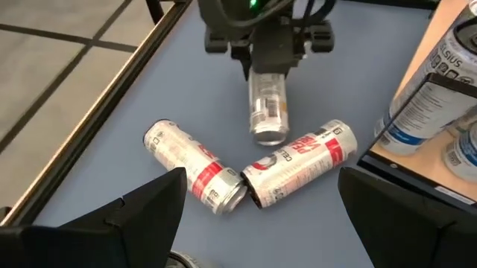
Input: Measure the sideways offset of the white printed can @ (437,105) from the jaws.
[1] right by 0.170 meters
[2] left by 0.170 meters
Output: 1
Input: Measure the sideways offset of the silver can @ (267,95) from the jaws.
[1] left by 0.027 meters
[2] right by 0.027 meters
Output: 2
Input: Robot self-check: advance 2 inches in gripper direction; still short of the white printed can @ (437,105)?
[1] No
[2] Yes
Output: 2
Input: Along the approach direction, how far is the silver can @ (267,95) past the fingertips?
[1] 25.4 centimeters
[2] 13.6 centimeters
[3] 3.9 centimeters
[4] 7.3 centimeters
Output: 1
